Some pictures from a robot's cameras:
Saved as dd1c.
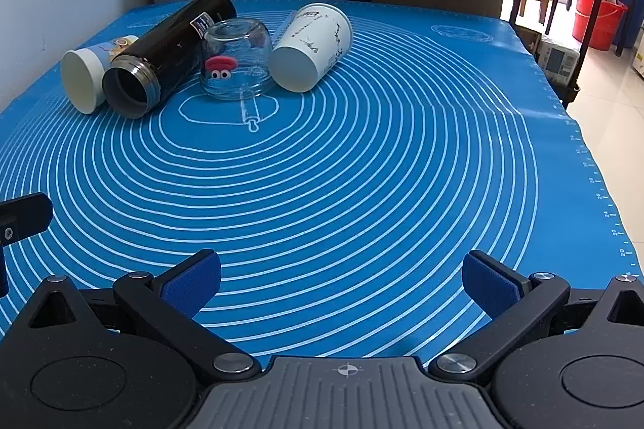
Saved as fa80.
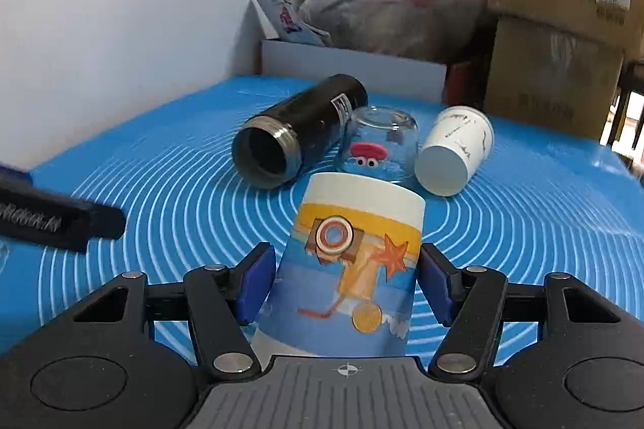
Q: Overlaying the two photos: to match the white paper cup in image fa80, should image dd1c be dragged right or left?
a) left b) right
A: b)
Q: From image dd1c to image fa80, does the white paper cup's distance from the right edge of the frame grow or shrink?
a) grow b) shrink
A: b)
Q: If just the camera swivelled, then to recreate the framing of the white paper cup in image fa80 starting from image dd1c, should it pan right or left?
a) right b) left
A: b)
